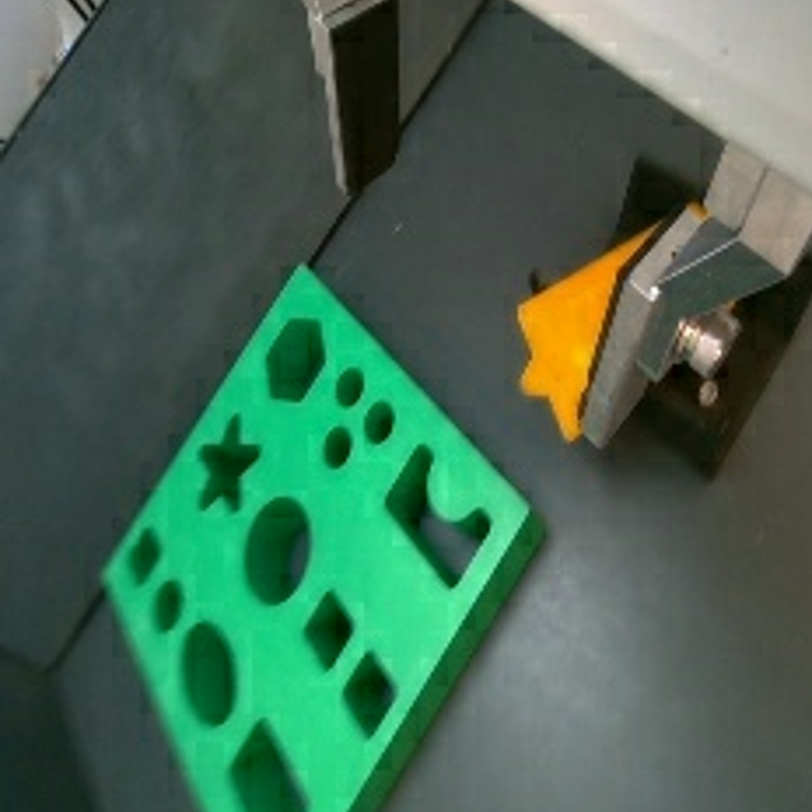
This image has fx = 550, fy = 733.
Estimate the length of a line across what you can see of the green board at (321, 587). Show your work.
Real size: about 24.5 cm
Edges: (159, 483), (456, 674)
Apparent size = sqrt((456 - 159)^2 + (674 - 483)^2) = 353 px
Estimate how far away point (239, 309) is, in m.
0.46
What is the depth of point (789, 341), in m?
0.32
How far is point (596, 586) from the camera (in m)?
0.33
